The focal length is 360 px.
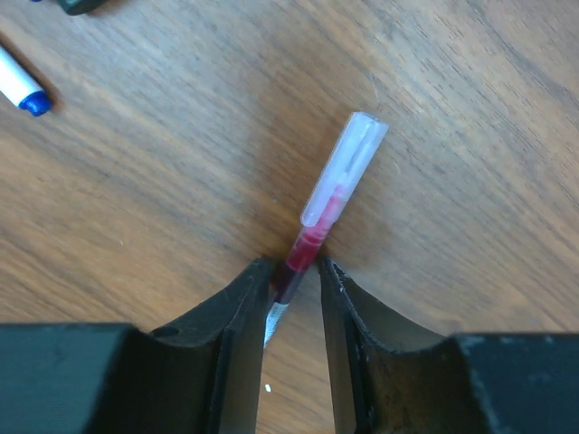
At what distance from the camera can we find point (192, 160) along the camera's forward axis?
0.440ft

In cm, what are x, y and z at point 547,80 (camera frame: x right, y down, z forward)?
(8.3, -4.7, 11.6)

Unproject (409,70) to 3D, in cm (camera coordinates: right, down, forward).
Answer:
(3.7, -5.1, 11.7)

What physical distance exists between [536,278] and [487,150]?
0.207ft

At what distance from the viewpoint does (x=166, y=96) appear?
12.5 centimetres

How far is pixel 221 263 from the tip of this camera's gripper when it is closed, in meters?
0.031

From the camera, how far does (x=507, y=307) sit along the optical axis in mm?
156

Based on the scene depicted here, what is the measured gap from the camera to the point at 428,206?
0.451 ft

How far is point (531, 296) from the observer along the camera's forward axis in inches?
6.02

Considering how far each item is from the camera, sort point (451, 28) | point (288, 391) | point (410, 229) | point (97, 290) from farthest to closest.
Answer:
point (288, 391) > point (97, 290) > point (410, 229) > point (451, 28)

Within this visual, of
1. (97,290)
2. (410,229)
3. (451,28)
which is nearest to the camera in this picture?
(451,28)

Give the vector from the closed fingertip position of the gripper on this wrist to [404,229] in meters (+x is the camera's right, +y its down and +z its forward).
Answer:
(0.045, -0.015, -0.007)

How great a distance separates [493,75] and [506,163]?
3.2 centimetres

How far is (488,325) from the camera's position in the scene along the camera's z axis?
6.32 inches

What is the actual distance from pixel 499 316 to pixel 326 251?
0.085m

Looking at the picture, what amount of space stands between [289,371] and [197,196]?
100mm

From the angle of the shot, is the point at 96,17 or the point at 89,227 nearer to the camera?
the point at 96,17

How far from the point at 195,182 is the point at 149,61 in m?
0.044

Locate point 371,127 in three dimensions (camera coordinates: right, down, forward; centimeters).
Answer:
(2.5, -3.2, 12.0)

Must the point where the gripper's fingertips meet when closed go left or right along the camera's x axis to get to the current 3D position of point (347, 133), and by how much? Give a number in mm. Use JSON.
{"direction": "right", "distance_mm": 19}

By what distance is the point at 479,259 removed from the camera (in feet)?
0.480

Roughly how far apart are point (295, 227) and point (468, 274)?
76 mm

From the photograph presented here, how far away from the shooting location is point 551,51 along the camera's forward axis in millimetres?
113

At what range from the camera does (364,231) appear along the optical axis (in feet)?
0.471

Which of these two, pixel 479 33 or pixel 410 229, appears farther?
pixel 410 229

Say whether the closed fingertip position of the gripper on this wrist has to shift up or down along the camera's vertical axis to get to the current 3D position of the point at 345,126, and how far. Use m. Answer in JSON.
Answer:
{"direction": "up", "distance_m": 0.052}
